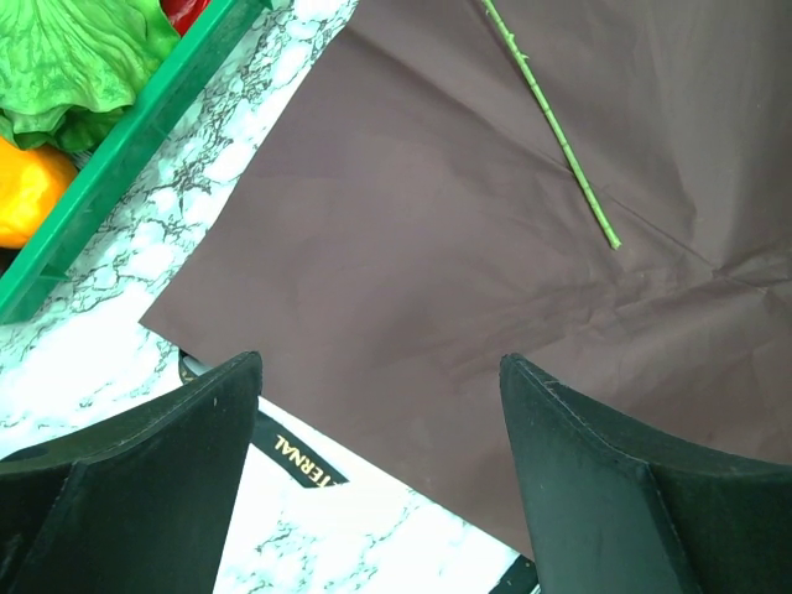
From the viewpoint of this photo, the thin green stem at (521, 58) is 37 centimetres away.
To grasp the thin green stem at (521, 58), the jaws have to slide right.
